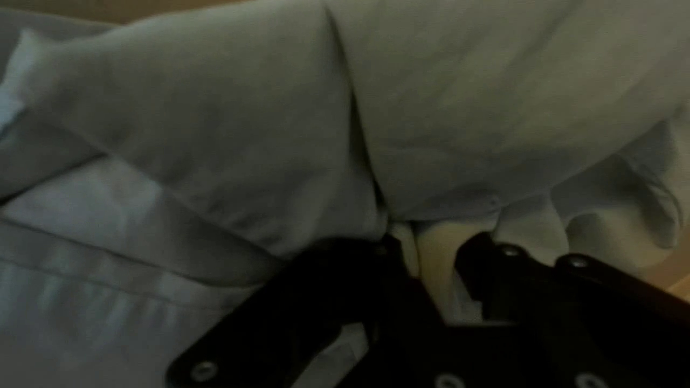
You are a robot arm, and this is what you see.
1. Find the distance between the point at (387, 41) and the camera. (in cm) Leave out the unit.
9.9
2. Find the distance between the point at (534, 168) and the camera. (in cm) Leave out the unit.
13.2
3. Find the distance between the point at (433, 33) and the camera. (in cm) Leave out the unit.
10.1
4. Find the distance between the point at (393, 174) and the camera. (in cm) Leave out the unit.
12.5
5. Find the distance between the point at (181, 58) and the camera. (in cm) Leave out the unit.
9.3
